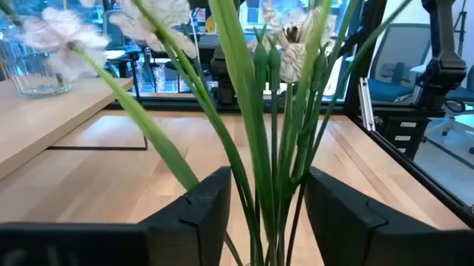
The straight-line distance between the gripper tips and the green stems at pixel (259, 162) is 1.2 cm.
